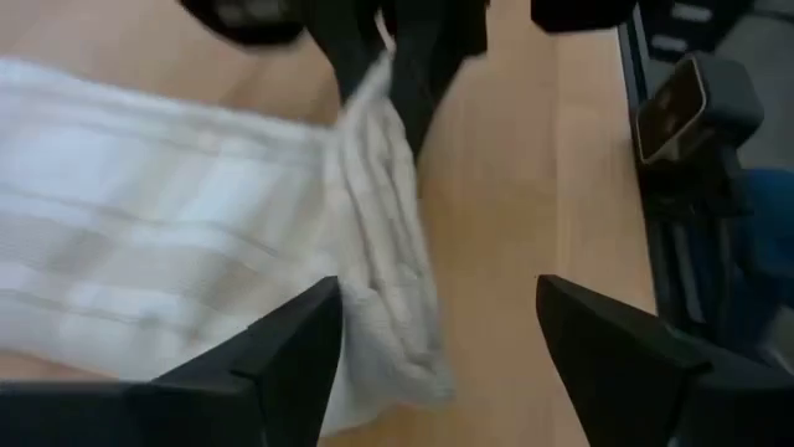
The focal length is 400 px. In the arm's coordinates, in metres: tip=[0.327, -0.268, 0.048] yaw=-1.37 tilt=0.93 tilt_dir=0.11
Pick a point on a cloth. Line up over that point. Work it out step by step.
Cloth: at (186, 209)
Where the gripper would land: (432, 308)
Error right in the picture ≈ -0.097 m
Error up in the picture ≈ 0.056 m
Picture right, in the arm's axes = (cos(yaw), sin(yaw)) = (cos(-1.37), sin(-1.37)) = (0.199, -0.980)
Picture up, in the arm's axes = (-sin(yaw), cos(yaw)) = (0.980, 0.199)
Move = error right * picture right + error up * picture up = -0.097 * (0.199, -0.980) + 0.056 * (0.980, 0.199) = (0.036, 0.106) m
New position = tip + move = (0.327, -0.268) + (0.036, 0.106) = (0.363, -0.162) m
Length of the move = sqrt(0.036^2 + 0.106^2) = 0.112 m
Lined up before the move (within 0.02 m)? 0.112 >= 0.02, so no
